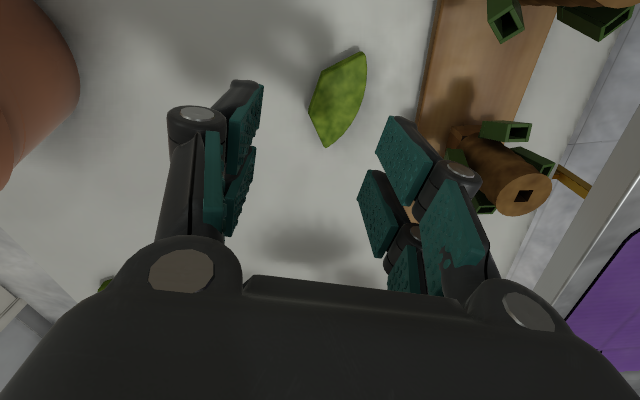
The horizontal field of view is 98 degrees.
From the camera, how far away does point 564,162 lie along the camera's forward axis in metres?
1.119

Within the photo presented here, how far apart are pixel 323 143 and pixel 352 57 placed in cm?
6.7

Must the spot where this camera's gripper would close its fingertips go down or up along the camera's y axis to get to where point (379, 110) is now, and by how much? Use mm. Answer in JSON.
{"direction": "up", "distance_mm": 59}

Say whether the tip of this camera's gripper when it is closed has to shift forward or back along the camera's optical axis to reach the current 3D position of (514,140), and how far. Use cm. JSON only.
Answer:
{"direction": "forward", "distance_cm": 4.5}

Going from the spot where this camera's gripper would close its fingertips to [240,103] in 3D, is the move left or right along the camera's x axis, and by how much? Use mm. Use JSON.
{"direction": "left", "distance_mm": 26}

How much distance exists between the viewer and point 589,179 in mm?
1169

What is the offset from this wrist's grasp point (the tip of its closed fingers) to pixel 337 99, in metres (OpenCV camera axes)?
(0.014, -0.060, 0.082)

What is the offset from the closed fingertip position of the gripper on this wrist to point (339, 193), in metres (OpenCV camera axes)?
(0.021, 0.010, 0.154)

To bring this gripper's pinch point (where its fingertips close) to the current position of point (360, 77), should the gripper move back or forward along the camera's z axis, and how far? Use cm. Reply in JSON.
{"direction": "forward", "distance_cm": 7.3}

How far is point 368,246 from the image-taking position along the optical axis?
1.075 feet

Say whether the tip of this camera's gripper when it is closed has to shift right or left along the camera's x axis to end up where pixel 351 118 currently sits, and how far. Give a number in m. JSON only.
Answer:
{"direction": "right", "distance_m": 0.026}

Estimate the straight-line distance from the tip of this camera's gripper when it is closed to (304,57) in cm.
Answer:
12.2

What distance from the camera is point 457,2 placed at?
18.3cm

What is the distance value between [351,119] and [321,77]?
3.9 centimetres

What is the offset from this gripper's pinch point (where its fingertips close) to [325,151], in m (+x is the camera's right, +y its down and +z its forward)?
(0.006, -0.028, 0.127)

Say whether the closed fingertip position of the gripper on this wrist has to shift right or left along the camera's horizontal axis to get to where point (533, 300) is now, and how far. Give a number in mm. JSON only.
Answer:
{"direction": "right", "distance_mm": 40}

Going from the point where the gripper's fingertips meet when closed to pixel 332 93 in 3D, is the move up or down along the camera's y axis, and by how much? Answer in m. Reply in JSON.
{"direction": "up", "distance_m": 0.063}

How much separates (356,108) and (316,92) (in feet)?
0.108

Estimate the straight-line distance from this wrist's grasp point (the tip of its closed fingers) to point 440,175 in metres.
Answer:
0.055

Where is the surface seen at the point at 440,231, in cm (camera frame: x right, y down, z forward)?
(3.4, 0.9, 7.9)
